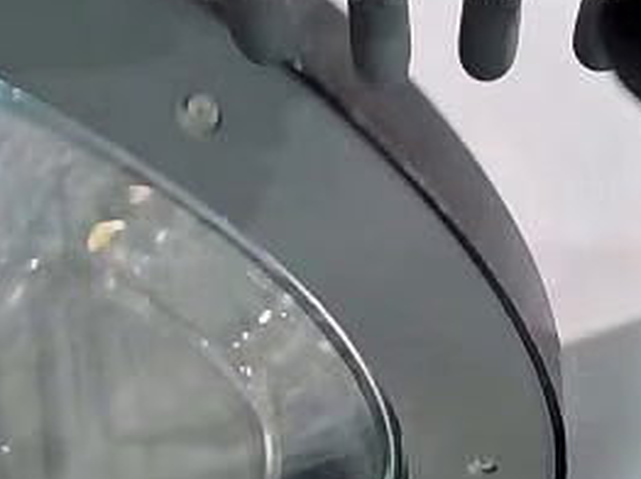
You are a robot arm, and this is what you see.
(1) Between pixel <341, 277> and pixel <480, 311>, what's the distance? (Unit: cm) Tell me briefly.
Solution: approx 3.8 centimetres
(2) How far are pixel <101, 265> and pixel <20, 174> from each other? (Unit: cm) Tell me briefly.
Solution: Just about 3.4 centimetres.
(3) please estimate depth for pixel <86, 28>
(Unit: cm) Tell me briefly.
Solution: 16.2 centimetres.
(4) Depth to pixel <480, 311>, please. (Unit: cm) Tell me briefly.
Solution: 19.7 centimetres, roughly.
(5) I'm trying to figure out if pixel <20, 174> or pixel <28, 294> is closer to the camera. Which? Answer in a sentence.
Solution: The closer one is pixel <20, 174>.
